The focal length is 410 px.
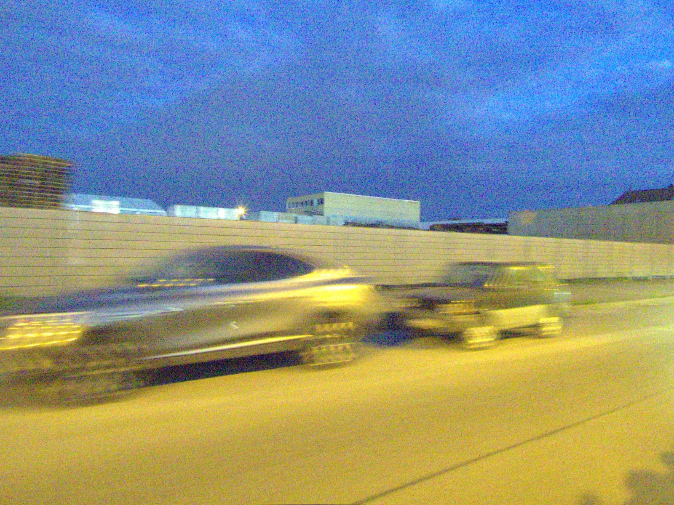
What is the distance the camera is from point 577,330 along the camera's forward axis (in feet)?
28.2

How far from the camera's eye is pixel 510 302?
7.19 metres

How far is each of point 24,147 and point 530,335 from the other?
16.9 m

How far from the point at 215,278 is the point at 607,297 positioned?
14.4 meters

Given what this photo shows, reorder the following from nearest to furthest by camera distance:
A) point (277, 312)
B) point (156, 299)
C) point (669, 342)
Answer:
point (156, 299) < point (277, 312) < point (669, 342)

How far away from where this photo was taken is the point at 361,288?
5832 mm

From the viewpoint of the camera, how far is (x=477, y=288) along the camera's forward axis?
693 cm

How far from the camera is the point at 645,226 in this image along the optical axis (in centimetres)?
3705

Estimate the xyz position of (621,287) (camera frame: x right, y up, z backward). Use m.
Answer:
(12.71, -1.52, -19.22)

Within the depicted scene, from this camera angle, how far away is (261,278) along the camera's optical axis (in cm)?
493

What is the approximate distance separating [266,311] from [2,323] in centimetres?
464

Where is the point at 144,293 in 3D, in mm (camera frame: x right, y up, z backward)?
(-1973, -407, -4141)

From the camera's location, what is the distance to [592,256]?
22.2 meters

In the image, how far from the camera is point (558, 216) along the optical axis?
43.2 metres

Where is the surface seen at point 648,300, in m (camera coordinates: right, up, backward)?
(10.96, -1.63, -15.24)

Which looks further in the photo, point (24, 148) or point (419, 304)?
point (24, 148)

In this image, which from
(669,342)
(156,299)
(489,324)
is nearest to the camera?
(156,299)

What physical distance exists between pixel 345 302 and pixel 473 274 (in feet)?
13.7

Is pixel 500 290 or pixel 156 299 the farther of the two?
pixel 500 290

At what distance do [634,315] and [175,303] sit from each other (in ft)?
39.4

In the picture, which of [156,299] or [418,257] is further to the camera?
[418,257]

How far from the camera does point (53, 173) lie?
14.9m

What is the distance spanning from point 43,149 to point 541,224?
4408cm
